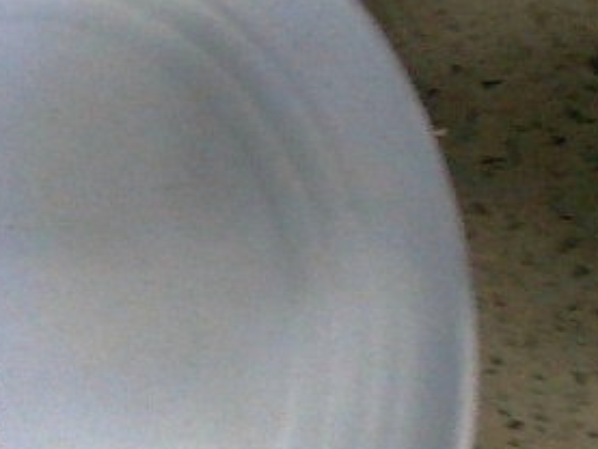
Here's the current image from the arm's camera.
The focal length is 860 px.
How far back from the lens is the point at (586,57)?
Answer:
about 16.7 centimetres
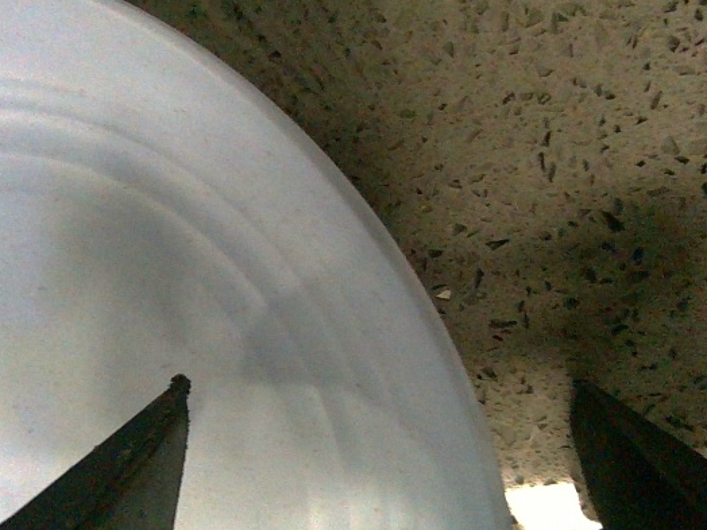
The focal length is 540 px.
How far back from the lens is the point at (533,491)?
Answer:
about 10.6 centimetres
